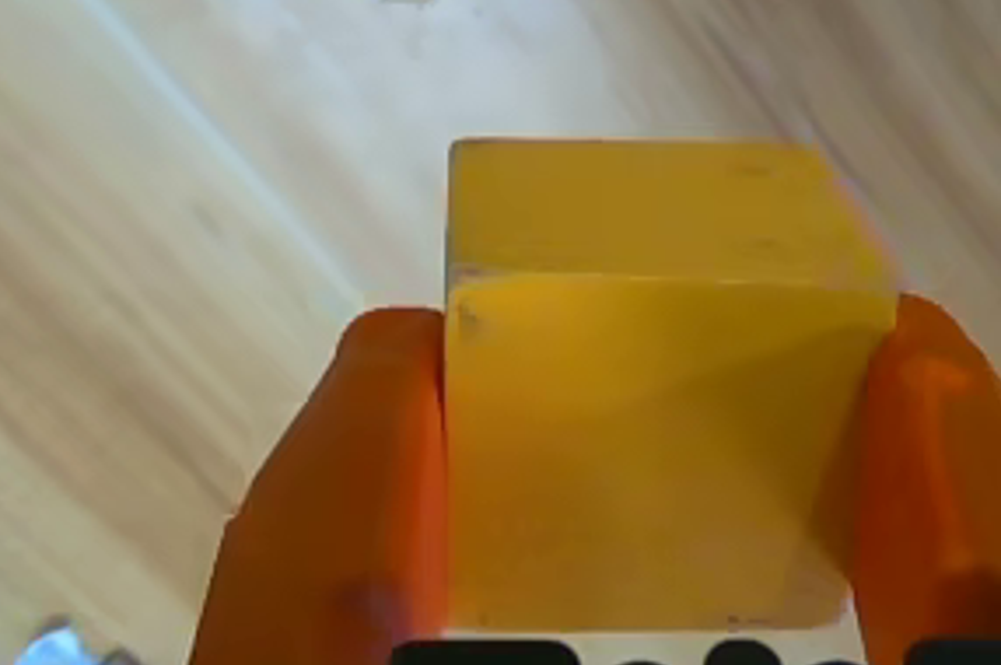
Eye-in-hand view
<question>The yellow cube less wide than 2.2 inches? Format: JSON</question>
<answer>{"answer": true}</answer>
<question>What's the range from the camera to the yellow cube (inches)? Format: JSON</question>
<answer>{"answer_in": 4.9}</answer>
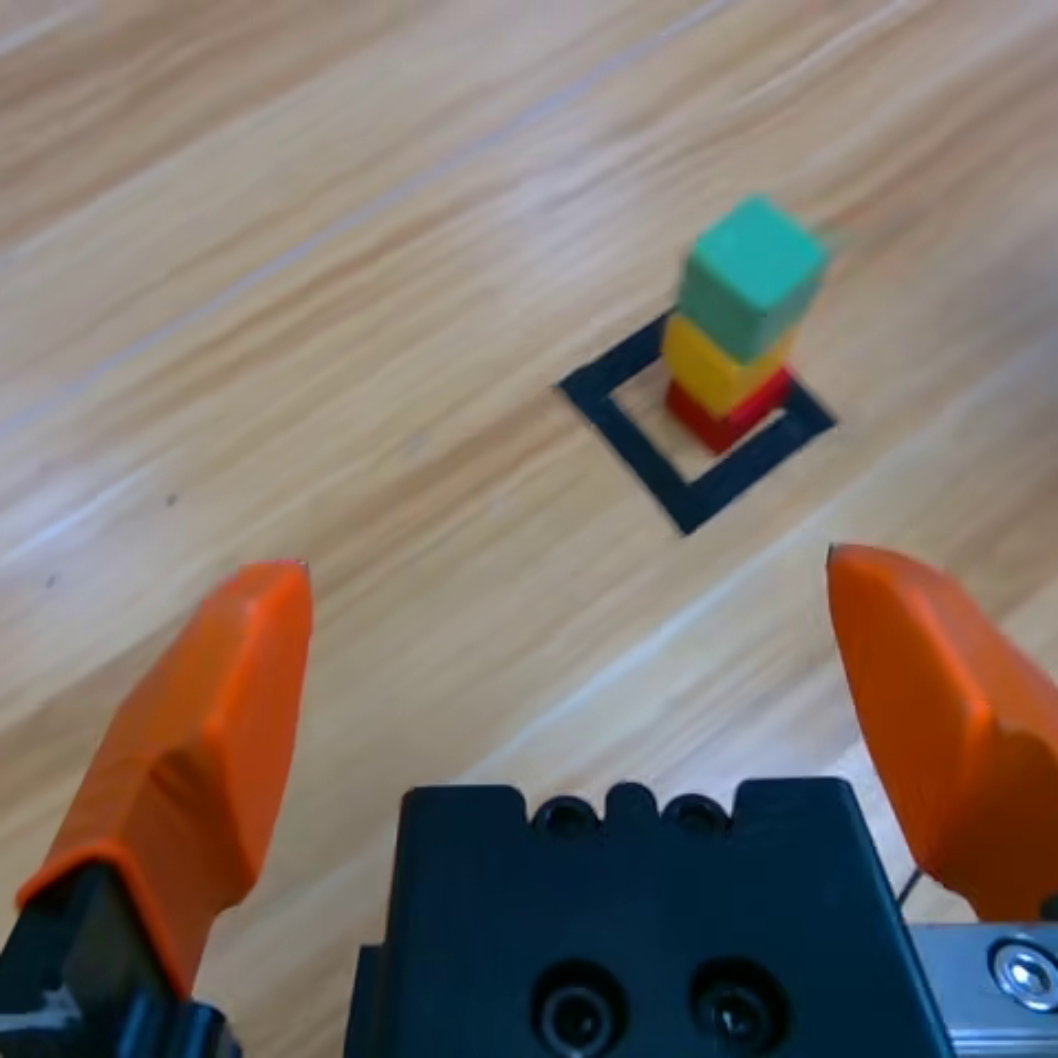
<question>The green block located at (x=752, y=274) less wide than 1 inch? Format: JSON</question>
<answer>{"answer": false}</answer>
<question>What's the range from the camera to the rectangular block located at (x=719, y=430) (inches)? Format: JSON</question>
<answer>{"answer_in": 15.9}</answer>
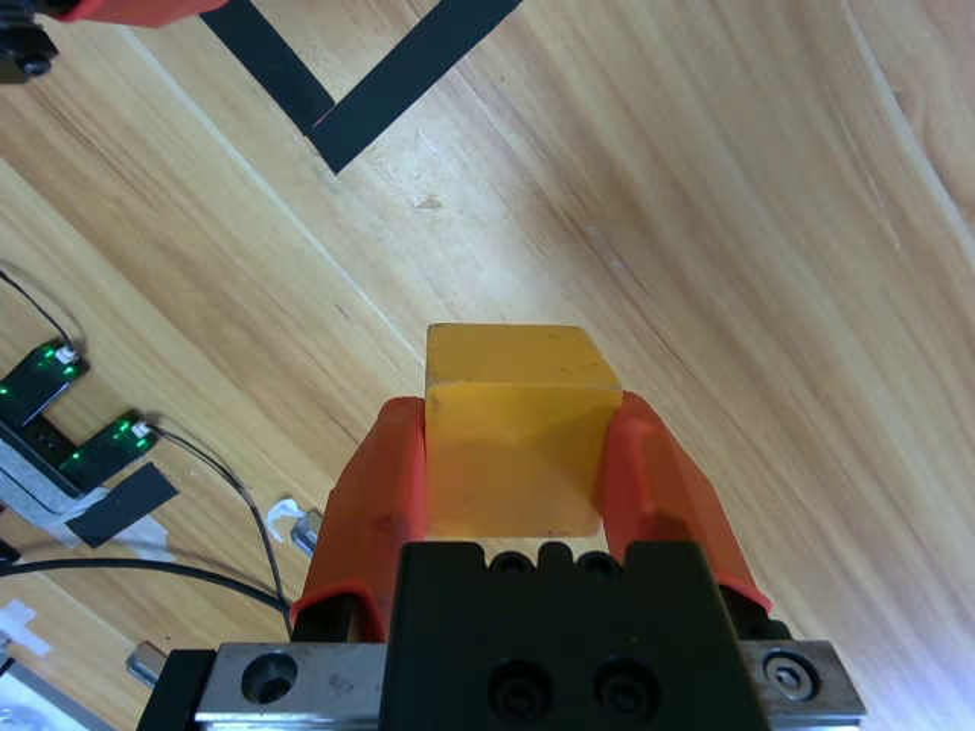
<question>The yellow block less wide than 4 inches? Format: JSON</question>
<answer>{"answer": true}</answer>
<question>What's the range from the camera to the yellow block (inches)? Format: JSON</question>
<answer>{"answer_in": 4.9}</answer>
